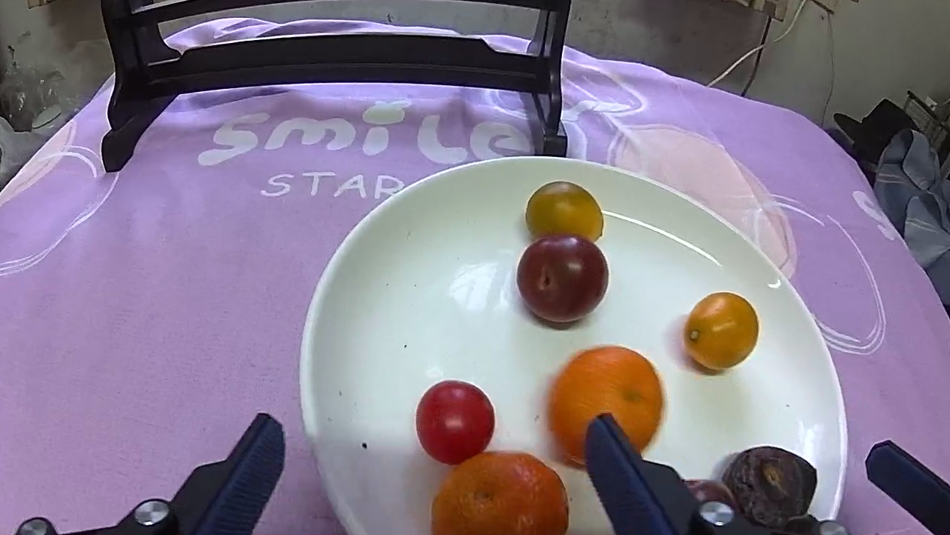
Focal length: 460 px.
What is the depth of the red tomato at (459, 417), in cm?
16.1
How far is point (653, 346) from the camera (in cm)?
20.5
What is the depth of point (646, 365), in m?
0.158
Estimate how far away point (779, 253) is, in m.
0.252
